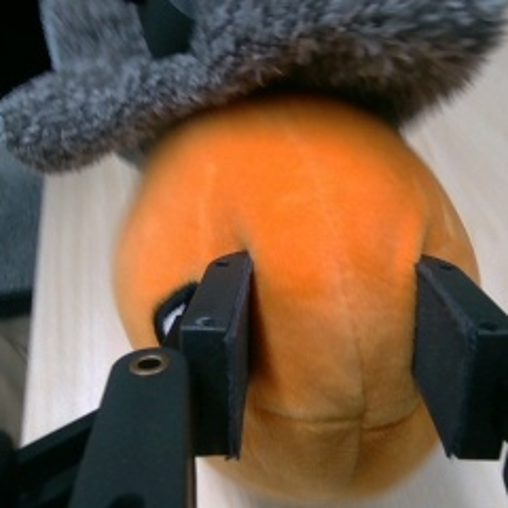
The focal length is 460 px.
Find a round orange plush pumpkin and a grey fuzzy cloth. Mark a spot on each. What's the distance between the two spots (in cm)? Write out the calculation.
Round orange plush pumpkin: at (284, 178), depth: about 10.7 cm
Grey fuzzy cloth: at (388, 53), depth: about 10.3 cm
Offset in the image plane: about 3.6 cm
Depth offset = 10.7 - 10.3 = 0.4 cm
Distance = sqrt(offset in the image plane^2 + depth offset^2) = sqrt(3.6^2 + 0.4^2) = 3.6 cm
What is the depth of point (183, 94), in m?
0.119
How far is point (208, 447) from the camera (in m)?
0.075
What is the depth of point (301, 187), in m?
0.105
